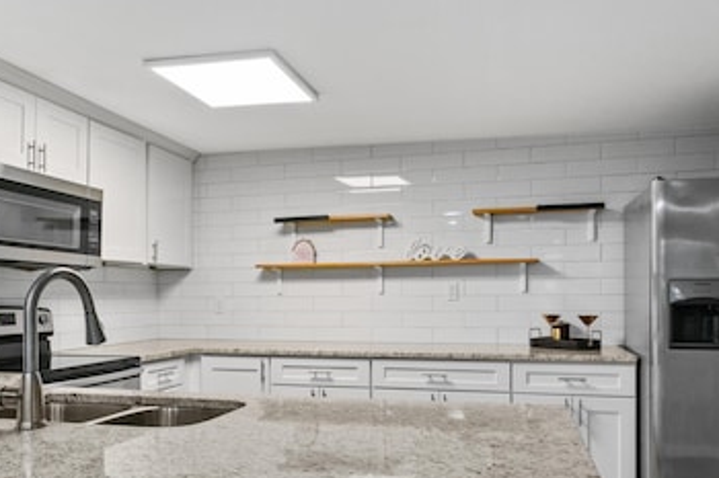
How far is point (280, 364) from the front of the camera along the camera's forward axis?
3.95m

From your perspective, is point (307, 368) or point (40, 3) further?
point (307, 368)

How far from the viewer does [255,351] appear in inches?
156

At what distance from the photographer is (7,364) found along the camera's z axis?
3.22m

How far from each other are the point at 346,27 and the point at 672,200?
1.74 meters

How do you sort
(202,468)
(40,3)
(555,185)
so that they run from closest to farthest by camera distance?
(202,468) → (40,3) → (555,185)

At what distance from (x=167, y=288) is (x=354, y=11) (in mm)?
2935

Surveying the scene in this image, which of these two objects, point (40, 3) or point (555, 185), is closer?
point (40, 3)

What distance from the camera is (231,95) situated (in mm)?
3351

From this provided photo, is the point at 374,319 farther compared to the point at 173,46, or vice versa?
the point at 374,319

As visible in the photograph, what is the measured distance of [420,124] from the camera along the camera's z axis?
13.4 feet

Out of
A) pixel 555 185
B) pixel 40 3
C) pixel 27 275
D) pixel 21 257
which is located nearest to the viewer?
pixel 40 3

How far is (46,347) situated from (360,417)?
244 centimetres

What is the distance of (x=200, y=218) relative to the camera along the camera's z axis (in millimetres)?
4866

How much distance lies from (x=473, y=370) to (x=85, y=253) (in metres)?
2.04

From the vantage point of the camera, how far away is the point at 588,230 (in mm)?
4234

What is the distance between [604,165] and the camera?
425cm

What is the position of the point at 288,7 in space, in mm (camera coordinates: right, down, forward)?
(-240, -773, 2452)

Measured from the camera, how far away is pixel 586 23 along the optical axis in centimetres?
261

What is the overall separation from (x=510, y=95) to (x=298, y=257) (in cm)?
179

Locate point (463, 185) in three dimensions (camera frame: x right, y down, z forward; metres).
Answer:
(0.64, -0.32, 4.45)

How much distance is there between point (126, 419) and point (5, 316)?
1.76 m

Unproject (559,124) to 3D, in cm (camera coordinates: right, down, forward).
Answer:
(112, -63, 406)
